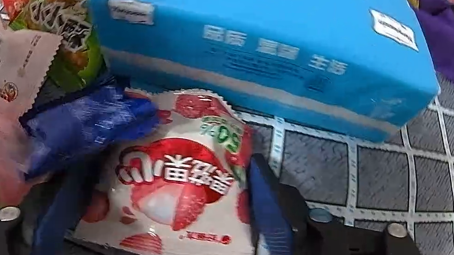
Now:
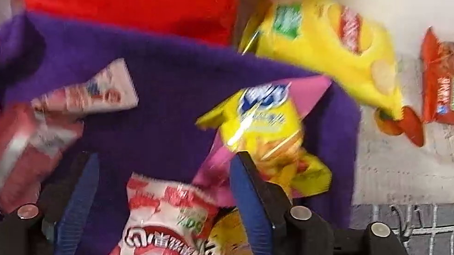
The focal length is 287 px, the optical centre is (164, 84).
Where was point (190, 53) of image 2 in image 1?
out of view
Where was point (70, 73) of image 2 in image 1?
out of view
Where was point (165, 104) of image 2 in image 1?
out of view
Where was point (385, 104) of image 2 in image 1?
out of view
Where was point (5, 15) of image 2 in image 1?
out of view
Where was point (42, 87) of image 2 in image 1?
out of view
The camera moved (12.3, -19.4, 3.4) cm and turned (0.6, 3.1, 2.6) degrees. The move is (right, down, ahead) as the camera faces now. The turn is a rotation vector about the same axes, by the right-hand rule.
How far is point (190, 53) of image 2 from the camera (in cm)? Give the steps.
Match in image 1: out of view, so can't triangulate
Depth ≈ 24.7 cm
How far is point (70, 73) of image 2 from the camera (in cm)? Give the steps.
Match in image 1: out of view, so can't triangulate
Depth ≈ 26.6 cm
